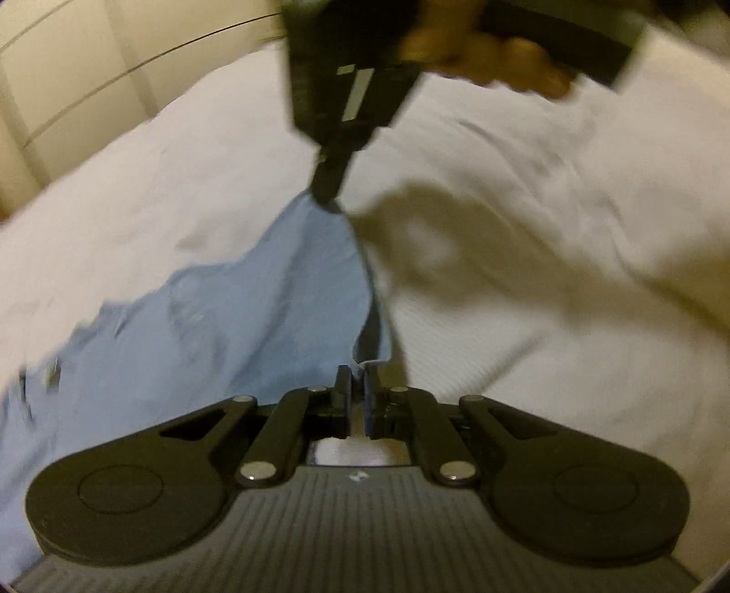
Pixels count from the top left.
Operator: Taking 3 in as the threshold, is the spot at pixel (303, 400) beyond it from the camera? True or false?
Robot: True
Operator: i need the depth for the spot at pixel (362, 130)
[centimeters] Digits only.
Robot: 17.4
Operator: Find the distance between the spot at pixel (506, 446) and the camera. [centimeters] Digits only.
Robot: 6.6
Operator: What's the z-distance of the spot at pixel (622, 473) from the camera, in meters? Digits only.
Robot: 0.047
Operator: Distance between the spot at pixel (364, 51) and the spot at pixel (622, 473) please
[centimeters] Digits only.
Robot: 18.2
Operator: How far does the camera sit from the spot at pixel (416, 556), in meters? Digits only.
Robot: 0.040
